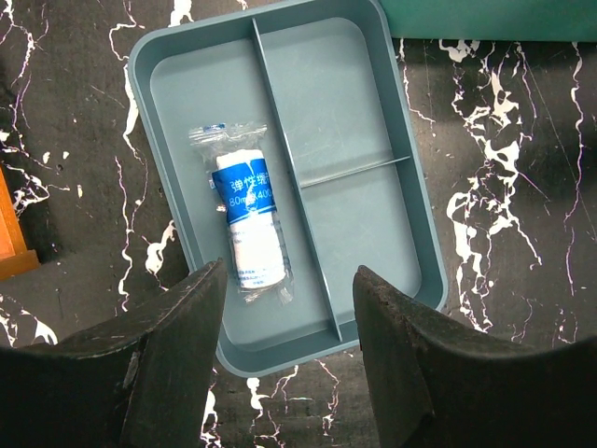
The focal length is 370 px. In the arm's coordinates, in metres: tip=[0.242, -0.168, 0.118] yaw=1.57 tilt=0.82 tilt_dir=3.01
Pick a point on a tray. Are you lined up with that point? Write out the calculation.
Tray: pixel (303, 67)
Where the gripper would land if lowered vertically: (271, 249)
Error right in the picture ≈ 0.023 m
Error up in the picture ≈ 0.118 m
Picture right, in the arm's axes = (cos(yaw), sin(yaw)) = (cos(1.57), sin(1.57)) = (0.001, 1.000)
Picture up, in the arm's axes = (-sin(yaw), cos(yaw)) = (-1.000, 0.001)
Move = error right × picture right + error up × picture up = 0.023 × (0.001, 1.000) + 0.118 × (-1.000, 0.001) = (-0.118, 0.023) m
Target = tip + move = (0.242, -0.168) + (-0.118, 0.023) = (0.124, -0.145) m
Length of the move = √((-0.118)² + 0.023²) = 0.120 m
Lined up (within 0.02 m)? 0.120 ≥ 0.02, so no
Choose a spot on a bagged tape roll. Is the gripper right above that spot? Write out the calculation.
Bagged tape roll: pixel (243, 184)
Where the gripper would land if lowered vertically: (271, 249)
Error right in the picture ≈ -0.017 m
Error up in the picture ≈ 0.039 m
Picture right, in the arm's axes = (cos(yaw), sin(yaw)) = (cos(1.57), sin(1.57)) = (0.001, 1.000)
Picture up, in the arm's axes = (-sin(yaw), cos(yaw)) = (-1.000, 0.001)
Move = error right × picture right + error up × picture up = -0.017 × (0.001, 1.000) + 0.039 × (-1.000, 0.001) = (-0.039, -0.017) m
Target = tip + move = (0.242, -0.168) + (-0.039, -0.017) = (0.203, -0.185) m
Length of the move = √((-0.039)² + (-0.017)²) = 0.043 m
Lined up (within 0.02 m)? 0.043 ≥ 0.02, so no
